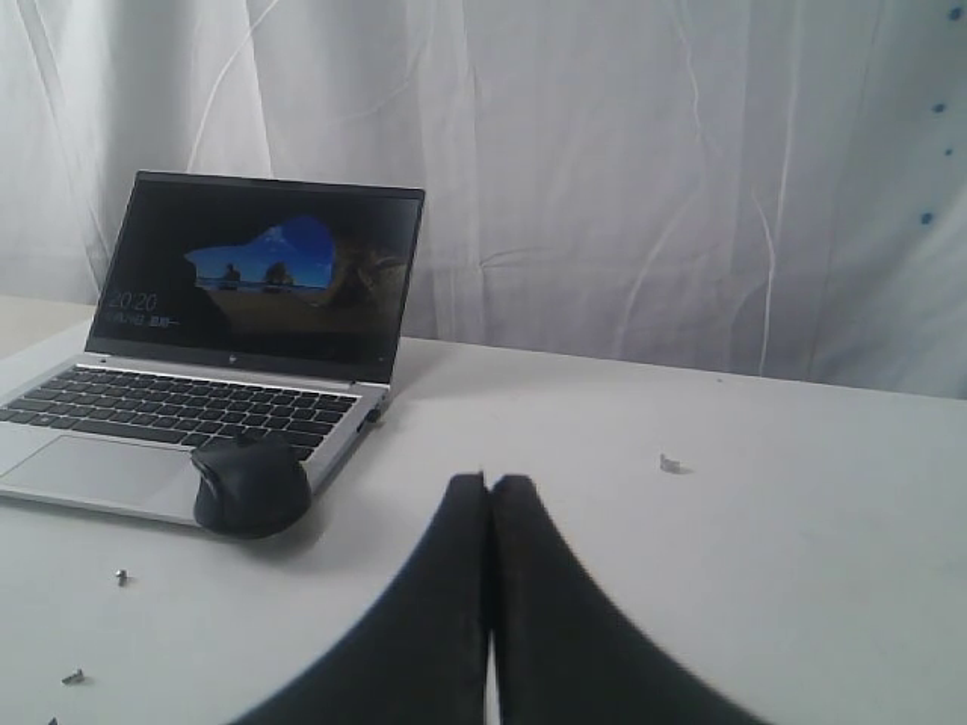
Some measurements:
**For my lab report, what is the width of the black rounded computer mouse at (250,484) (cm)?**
6.8 centimetres.

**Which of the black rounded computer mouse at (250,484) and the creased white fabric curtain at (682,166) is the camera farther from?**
The creased white fabric curtain.

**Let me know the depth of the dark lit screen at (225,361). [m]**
0.679 metres.

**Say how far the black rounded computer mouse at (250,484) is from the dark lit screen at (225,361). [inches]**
9.8 inches.

